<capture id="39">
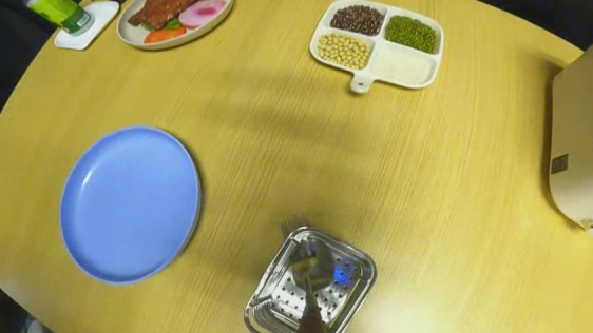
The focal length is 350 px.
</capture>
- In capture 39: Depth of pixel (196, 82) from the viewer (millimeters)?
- ~450 millimetres
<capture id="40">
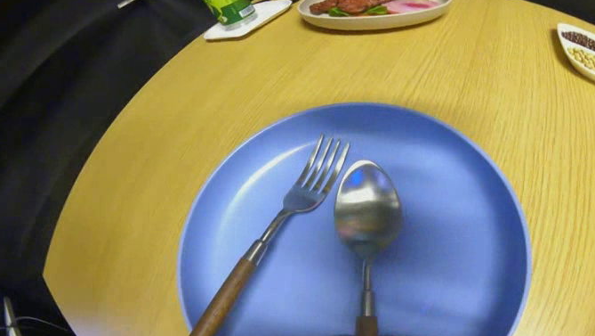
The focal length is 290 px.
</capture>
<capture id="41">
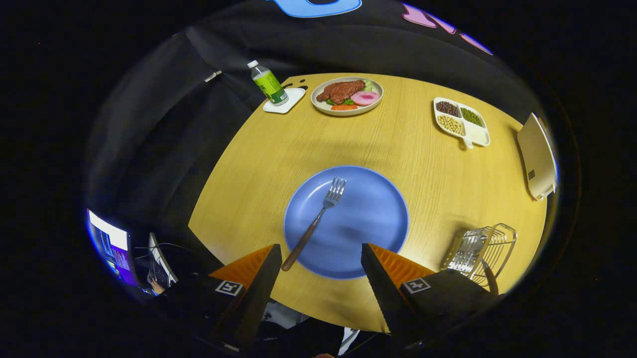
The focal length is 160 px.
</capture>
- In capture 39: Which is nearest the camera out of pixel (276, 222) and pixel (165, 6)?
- pixel (276, 222)
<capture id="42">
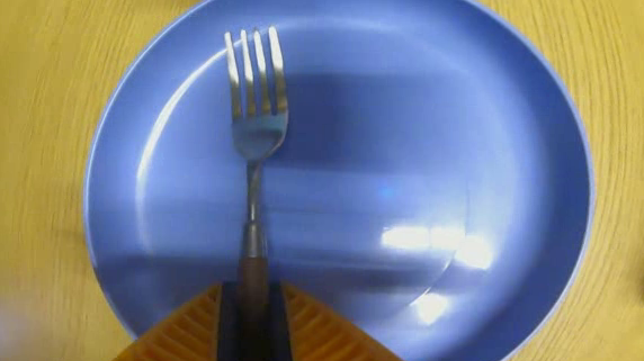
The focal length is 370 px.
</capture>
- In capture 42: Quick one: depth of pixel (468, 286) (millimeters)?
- ~142 millimetres
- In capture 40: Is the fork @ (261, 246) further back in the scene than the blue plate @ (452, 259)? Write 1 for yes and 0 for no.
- 1
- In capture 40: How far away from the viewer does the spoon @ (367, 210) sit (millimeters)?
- ~159 millimetres
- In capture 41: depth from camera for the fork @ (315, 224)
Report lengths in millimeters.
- ~262 millimetres
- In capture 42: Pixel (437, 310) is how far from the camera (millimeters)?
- ~142 millimetres
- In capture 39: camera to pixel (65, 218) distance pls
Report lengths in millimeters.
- ~372 millimetres
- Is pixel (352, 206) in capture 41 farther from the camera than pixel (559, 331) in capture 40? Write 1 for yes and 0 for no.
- 1
